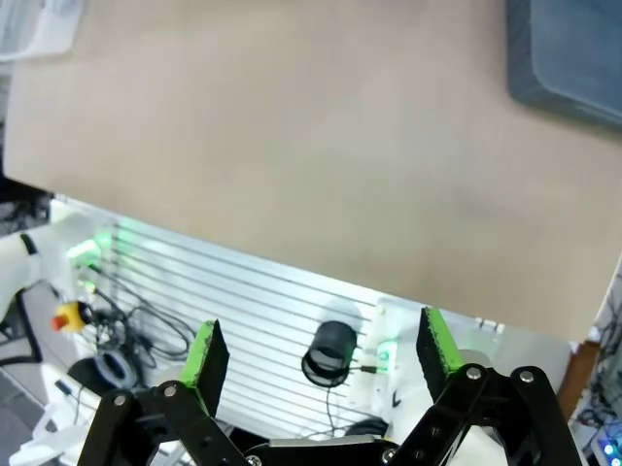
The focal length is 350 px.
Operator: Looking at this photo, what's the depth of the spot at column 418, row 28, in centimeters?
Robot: 36.4 cm
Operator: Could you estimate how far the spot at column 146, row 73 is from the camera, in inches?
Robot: 18.0 in
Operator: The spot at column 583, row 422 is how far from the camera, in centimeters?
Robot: 123.5 cm
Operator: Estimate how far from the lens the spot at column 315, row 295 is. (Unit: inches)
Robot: 25.1 in
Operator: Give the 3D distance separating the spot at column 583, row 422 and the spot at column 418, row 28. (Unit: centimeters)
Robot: 194.3 cm
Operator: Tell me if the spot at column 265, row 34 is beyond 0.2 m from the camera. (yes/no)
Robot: Yes
